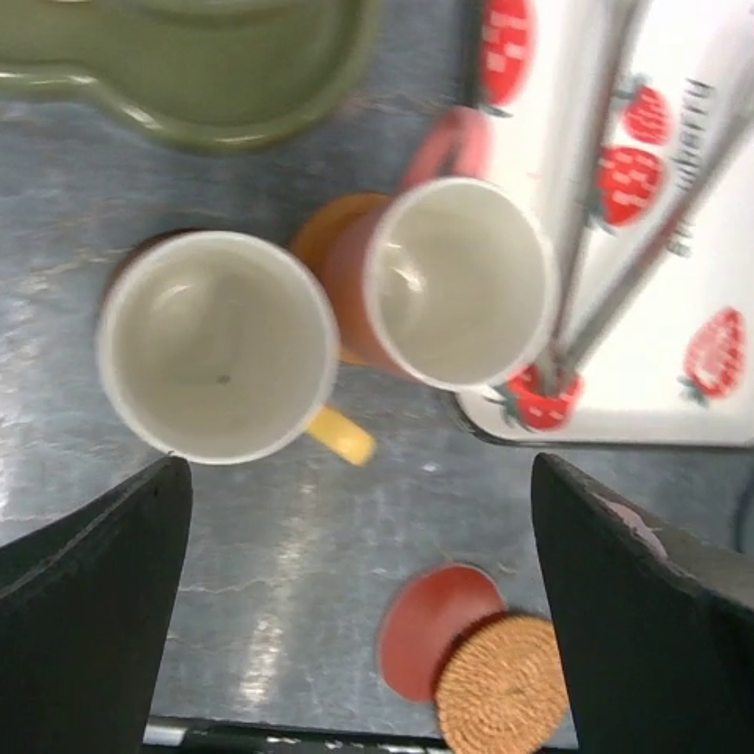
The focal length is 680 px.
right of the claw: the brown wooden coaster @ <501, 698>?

Yes

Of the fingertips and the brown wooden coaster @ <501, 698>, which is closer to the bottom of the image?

The brown wooden coaster @ <501, 698>

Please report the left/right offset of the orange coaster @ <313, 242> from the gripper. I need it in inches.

left: 0.9

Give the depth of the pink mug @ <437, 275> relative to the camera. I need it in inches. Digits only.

12.6

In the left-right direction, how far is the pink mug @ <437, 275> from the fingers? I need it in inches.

right: 1.4

